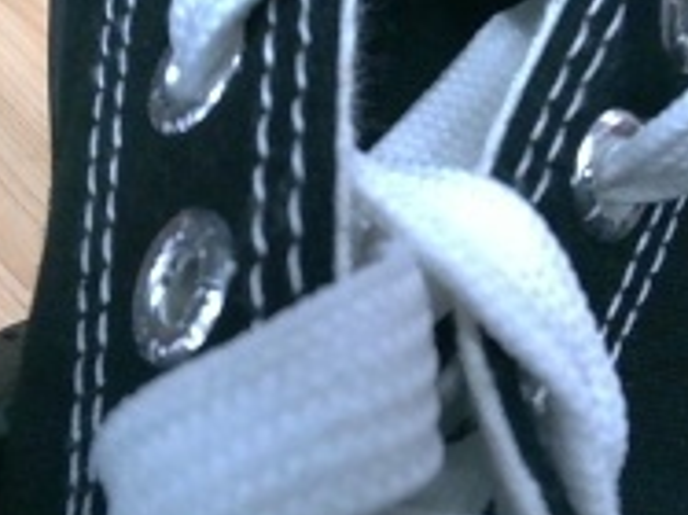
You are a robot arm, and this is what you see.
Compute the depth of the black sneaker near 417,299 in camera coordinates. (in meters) 0.049 m or so.
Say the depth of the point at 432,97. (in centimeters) About 6.5 cm from the camera.
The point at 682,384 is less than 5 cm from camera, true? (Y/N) N
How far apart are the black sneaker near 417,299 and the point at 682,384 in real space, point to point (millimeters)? 32 mm
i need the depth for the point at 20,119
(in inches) 11.8 in.
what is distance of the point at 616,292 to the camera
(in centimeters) It's about 6.4 cm away.
